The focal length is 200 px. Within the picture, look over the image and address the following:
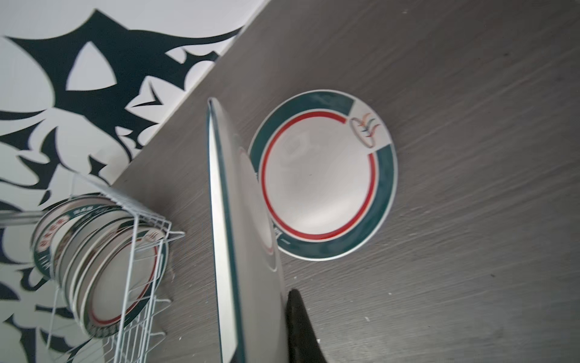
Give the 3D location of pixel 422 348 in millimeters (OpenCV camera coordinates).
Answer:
(158, 169, 224)

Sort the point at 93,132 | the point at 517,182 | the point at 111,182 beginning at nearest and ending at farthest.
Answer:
the point at 517,182, the point at 93,132, the point at 111,182

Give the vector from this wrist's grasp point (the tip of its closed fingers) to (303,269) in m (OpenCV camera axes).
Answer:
(0.034, 0.068, 0.206)

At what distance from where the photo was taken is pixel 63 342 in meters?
0.598

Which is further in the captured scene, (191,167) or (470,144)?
(191,167)

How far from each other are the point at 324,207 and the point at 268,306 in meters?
0.208

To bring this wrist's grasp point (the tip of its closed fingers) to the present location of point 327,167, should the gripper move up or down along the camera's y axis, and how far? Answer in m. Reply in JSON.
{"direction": "up", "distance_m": 0.070}

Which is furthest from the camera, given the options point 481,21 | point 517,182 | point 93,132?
point 93,132

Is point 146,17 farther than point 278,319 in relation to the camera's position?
Yes

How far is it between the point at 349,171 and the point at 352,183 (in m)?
0.014

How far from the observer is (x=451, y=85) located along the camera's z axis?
223 millimetres

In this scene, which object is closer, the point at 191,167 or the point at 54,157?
the point at 191,167

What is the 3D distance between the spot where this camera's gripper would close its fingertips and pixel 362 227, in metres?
0.169

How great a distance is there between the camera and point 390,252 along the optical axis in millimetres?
244

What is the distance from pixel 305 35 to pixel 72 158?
662mm

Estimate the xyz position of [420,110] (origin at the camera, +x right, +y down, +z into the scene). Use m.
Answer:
(0.164, -0.078, 0.236)

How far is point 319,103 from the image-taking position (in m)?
0.274

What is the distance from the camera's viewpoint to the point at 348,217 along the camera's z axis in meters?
0.248

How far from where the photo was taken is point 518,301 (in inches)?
7.44

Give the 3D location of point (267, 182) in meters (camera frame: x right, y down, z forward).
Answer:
(-0.020, -0.001, 0.309)

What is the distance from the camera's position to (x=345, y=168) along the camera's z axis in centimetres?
25.5

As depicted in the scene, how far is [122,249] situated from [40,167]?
439 millimetres

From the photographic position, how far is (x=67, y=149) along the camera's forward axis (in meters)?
0.519

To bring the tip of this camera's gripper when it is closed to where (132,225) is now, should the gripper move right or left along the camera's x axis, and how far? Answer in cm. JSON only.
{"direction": "left", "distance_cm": 26.8}

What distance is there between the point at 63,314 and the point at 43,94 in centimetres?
61.7

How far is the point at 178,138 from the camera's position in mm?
483

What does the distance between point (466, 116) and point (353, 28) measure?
0.588ft
